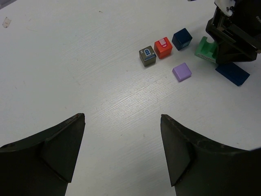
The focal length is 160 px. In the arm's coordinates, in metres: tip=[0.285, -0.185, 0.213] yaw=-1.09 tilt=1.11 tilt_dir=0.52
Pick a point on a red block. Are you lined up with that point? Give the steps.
Red block: at (163, 47)
Where the gripper would land if lowered straight down: (132, 128)
Gap right in the picture ≈ 0.067 m
Gap up in the picture ≈ 0.168 m
Picture right, in the arm's axes = (cos(yaw), sin(yaw)) = (cos(-1.09), sin(-1.09)) = (0.462, -0.887)
Picture up, in the arm's axes = (-sin(yaw), cos(yaw)) = (0.887, 0.462)
Move = gap right * picture right + gap up * picture up = 0.067 * (0.462, -0.887) + 0.168 * (0.887, 0.462) = (0.180, 0.018) m
Target = tip + move = (0.285, -0.185) + (0.180, 0.018) = (0.465, -0.167) m
Length of the move = sqrt(0.180^2 + 0.018^2) = 0.181 m
Lined up (within 0.02 m)? 0.181 >= 0.02, so no
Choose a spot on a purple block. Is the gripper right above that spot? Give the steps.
Purple block: at (182, 72)
Where the gripper would land if lowered straight down: (132, 128)
Gap right in the picture ≈ 0.108 m
Gap up in the picture ≈ 0.117 m
Picture right, in the arm's axes = (cos(yaw), sin(yaw)) = (cos(-1.09), sin(-1.09)) = (0.462, -0.887)
Picture up, in the arm's axes = (-sin(yaw), cos(yaw)) = (0.887, 0.462)
Move = gap right * picture right + gap up * picture up = 0.108 * (0.462, -0.887) + 0.117 * (0.887, 0.462) = (0.154, -0.042) m
Target = tip + move = (0.285, -0.185) + (0.154, -0.042) = (0.439, -0.227) m
Length of the move = sqrt(0.154^2 + (-0.042)^2) = 0.160 m
Lined up (within 0.02 m)? 0.160 >= 0.02, so no
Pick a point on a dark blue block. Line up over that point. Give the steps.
Dark blue block: at (182, 38)
Where the gripper would land if lowered straight down: (132, 128)
Gap right in the picture ≈ 0.109 m
Gap up in the picture ≈ 0.187 m
Picture right, in the arm's axes = (cos(yaw), sin(yaw)) = (cos(-1.09), sin(-1.09)) = (0.462, -0.887)
Picture up, in the arm's axes = (-sin(yaw), cos(yaw)) = (0.887, 0.462)
Move = gap right * picture right + gap up * picture up = 0.109 * (0.462, -0.887) + 0.187 * (0.887, 0.462) = (0.216, -0.010) m
Target = tip + move = (0.285, -0.185) + (0.216, -0.010) = (0.501, -0.195) m
Length of the move = sqrt(0.216^2 + (-0.010)^2) = 0.216 m
Already lined up (within 0.02 m)? 0.216 >= 0.02, so no
